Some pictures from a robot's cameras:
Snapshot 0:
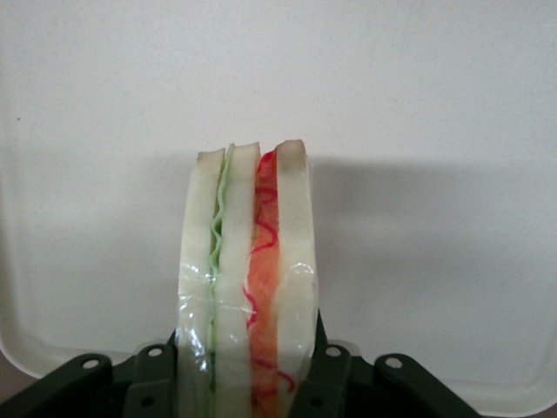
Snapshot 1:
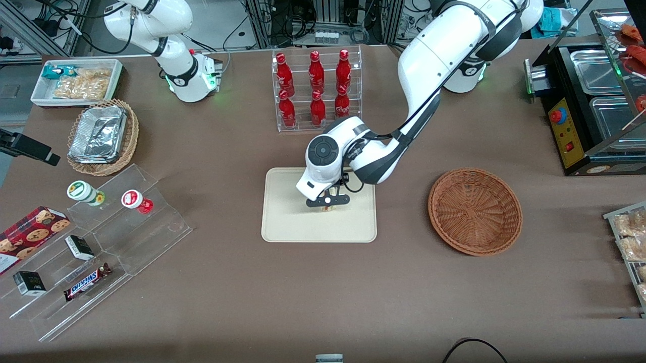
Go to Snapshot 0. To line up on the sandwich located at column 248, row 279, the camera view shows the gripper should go up.
